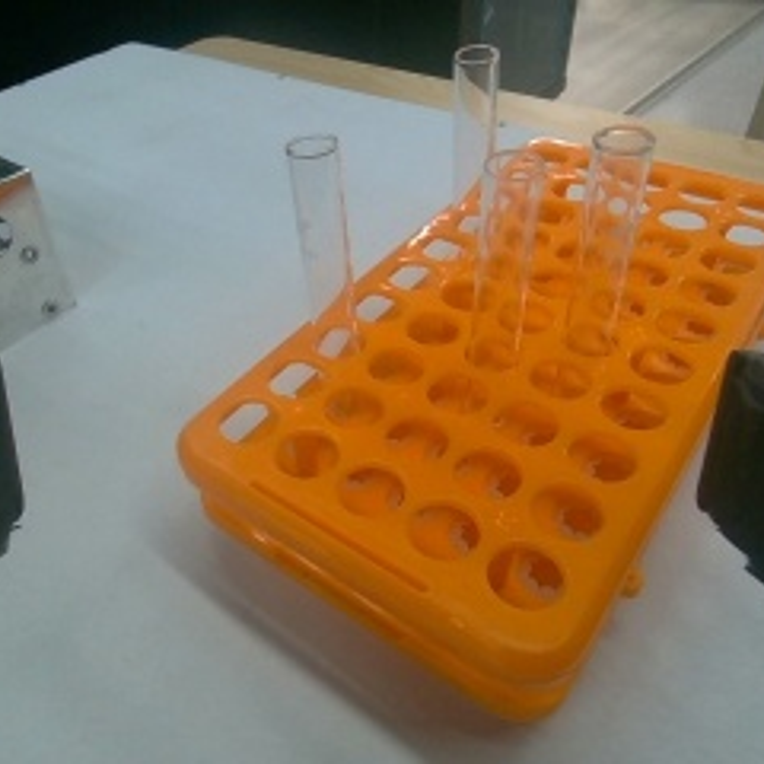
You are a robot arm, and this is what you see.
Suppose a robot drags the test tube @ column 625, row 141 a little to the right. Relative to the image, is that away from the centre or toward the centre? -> Away from the centre.
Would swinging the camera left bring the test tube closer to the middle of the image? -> No.
